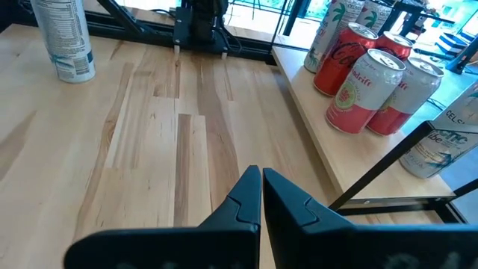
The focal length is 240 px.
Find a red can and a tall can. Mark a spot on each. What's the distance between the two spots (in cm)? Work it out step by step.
Red can: at (357, 37), depth ≈ 38.7 cm
Tall can: at (419, 85), depth ≈ 34.4 cm
Difference in the image plane ≈ 11.0 cm
Depth difference = 38.7 − 34.4 = 4.3 cm
Distance = √(difference in the image plane² + depth difference²) = √(11.0² + 4.3²) = 11.8 cm
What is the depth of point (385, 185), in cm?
33.5
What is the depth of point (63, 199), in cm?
26.3
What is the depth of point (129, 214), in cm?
26.9
